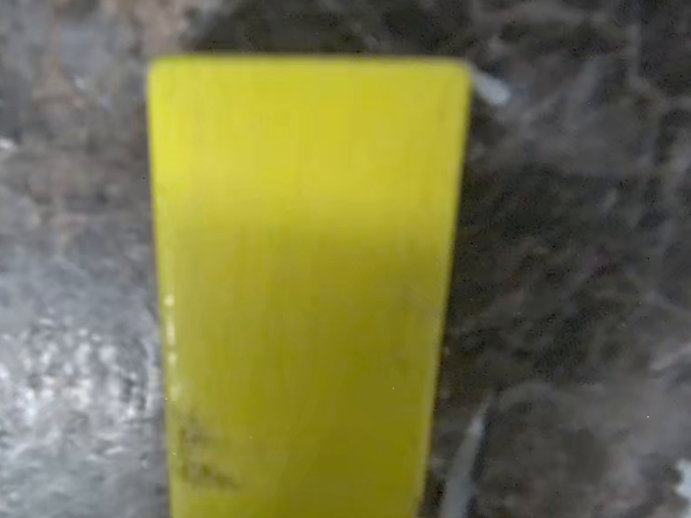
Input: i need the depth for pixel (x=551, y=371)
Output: about 7.8 centimeters
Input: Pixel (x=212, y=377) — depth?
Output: about 6.1 centimeters
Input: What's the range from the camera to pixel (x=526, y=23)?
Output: about 6.9 centimeters
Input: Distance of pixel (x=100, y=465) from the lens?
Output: about 7.8 centimeters
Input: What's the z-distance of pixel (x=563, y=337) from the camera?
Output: about 7.7 centimeters
